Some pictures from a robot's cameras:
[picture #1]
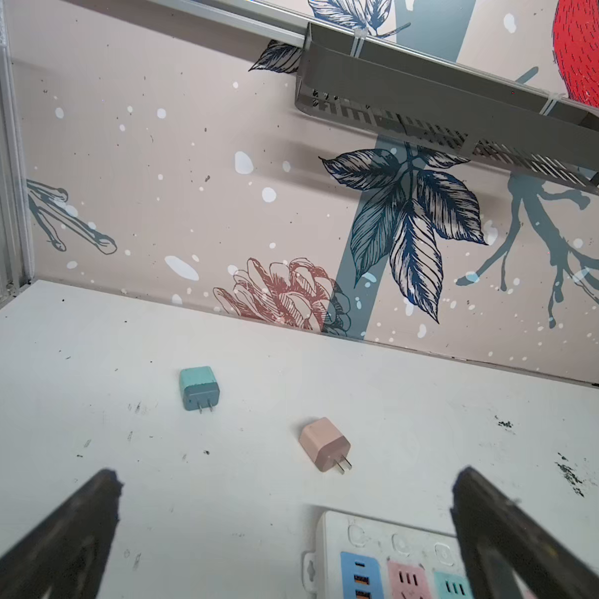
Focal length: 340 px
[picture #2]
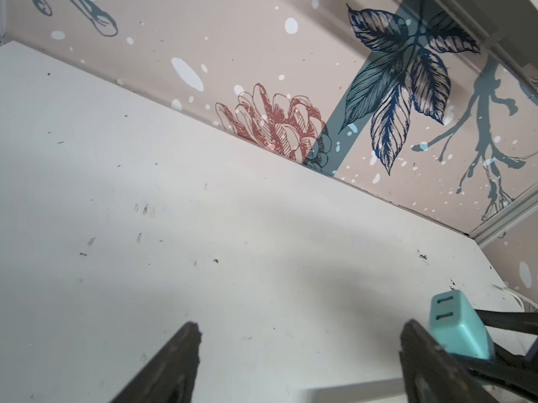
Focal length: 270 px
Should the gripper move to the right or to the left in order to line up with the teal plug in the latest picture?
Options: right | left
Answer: right
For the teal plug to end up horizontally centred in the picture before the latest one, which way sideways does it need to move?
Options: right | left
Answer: right
